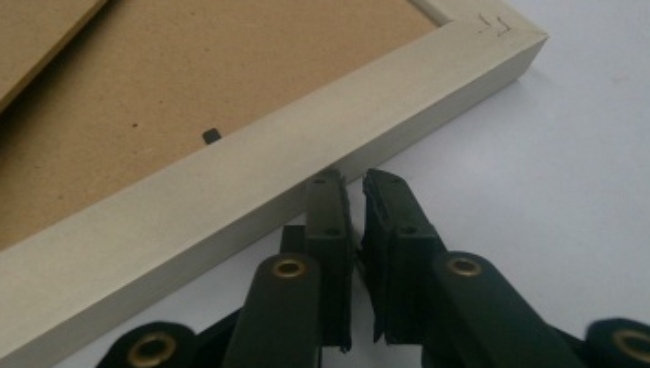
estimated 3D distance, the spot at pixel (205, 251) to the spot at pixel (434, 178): 73 mm
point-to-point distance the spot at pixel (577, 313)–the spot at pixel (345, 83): 90 mm
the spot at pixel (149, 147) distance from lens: 111 mm
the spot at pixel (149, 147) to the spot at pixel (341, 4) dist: 94 mm
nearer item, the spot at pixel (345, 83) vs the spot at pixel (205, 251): the spot at pixel (205, 251)
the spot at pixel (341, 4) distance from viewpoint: 156 mm
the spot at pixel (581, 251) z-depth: 119 mm
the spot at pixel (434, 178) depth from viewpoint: 126 mm
